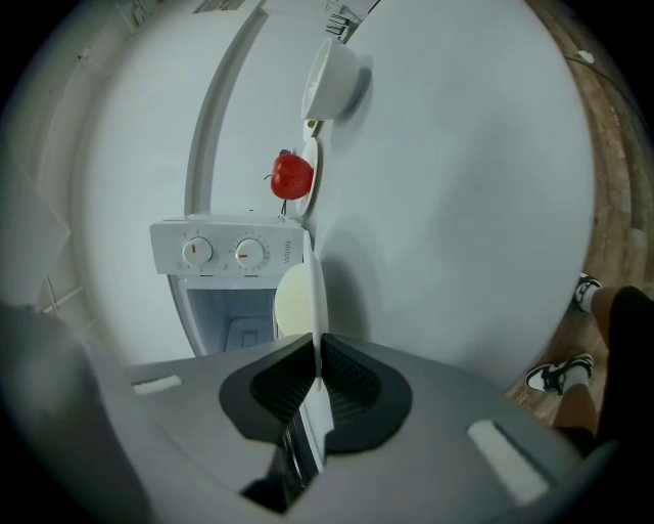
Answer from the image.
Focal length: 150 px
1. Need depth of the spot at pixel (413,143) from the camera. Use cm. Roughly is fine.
Approximately 7 cm.
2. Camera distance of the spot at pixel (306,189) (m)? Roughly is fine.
Approximately 0.25 m.
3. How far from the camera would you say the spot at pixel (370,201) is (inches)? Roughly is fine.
Approximately 5 in.
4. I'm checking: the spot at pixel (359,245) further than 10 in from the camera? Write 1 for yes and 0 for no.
0
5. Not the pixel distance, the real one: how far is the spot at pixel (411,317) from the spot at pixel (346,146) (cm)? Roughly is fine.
Approximately 17 cm.
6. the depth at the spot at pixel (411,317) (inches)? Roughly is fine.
Approximately 3 in.
